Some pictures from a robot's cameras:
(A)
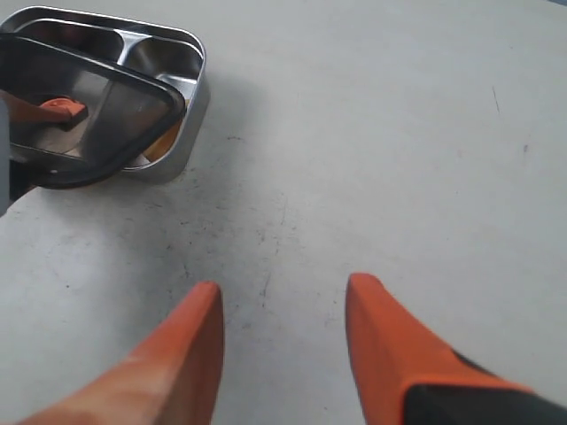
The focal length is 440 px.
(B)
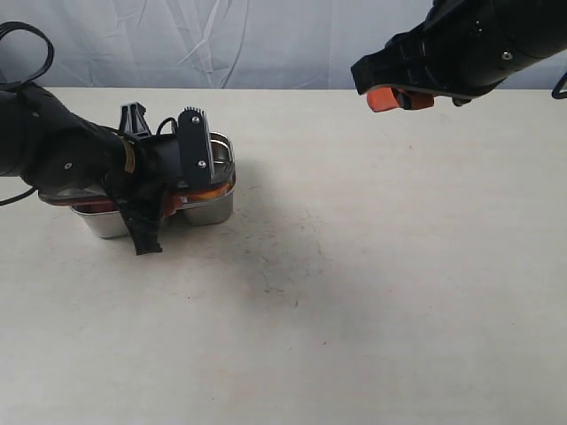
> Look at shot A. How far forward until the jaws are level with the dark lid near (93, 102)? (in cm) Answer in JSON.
{"estimate_cm": 27.6}
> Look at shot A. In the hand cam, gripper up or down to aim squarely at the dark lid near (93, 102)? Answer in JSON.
{"estimate": "up"}
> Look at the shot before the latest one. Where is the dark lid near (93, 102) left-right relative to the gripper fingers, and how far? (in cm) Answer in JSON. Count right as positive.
{"right_cm": -15.8}
